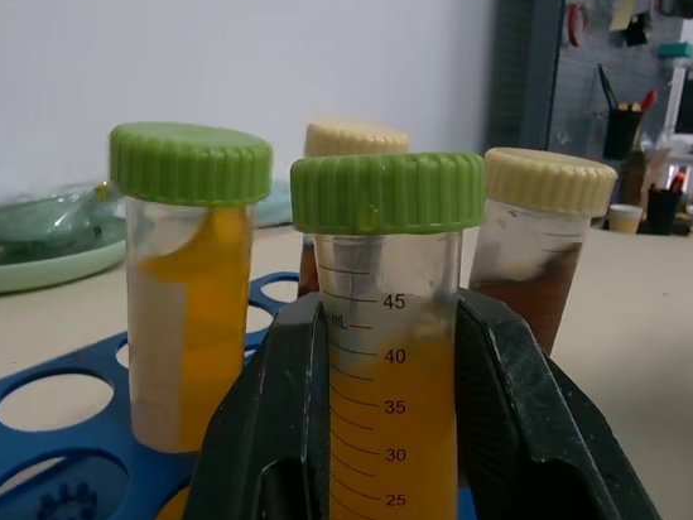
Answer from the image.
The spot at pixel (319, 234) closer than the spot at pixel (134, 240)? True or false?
True
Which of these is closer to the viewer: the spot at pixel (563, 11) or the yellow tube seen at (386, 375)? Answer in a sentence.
Of the spot at pixel (563, 11) and the yellow tube seen at (386, 375), the camera is closer to the yellow tube seen at (386, 375).
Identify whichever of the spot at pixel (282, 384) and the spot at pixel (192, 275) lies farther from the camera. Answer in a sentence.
Looking at the spot at pixel (282, 384) and the spot at pixel (192, 275), the one further back is the spot at pixel (192, 275).
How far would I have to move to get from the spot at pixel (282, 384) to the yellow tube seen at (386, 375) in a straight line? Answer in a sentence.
distance from the spot at pixel (282, 384) to the yellow tube seen at (386, 375) is roughly 2 centimetres
